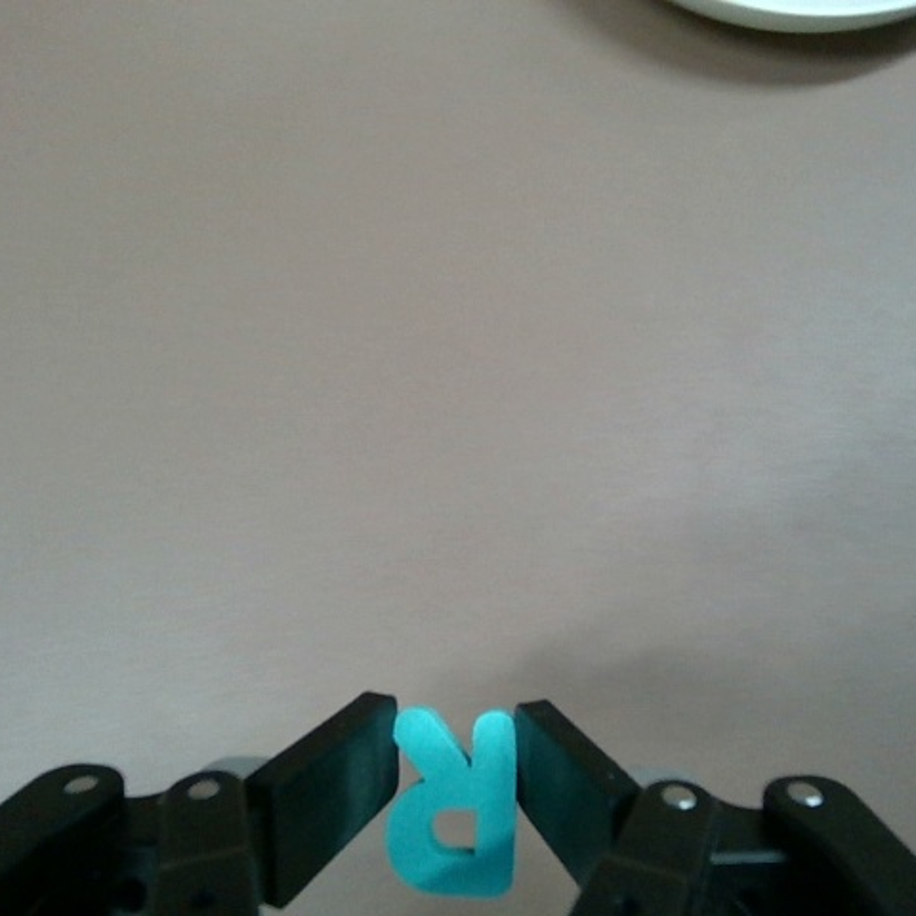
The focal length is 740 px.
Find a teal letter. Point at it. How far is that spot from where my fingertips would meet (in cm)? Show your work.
Where the fingertips would meet: at (457, 745), depth: about 16.4 cm
Teal letter: at (479, 787), depth: about 14.0 cm
Forward = object depth - fingertip depth = 14.0 - 16.4 = -2.4 cm
Right of the fingertips: about 0.6 cm
Down from the fingertips: about -0.1 cm
Total distance = sqrt(forward^2 + right^2 + down^2) = sqrt((-2.4)^2 + 0.6^2 + (-0.1)^2) = 2.5 cm
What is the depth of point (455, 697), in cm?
22.2
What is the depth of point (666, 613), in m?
0.23
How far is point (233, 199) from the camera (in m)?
0.26
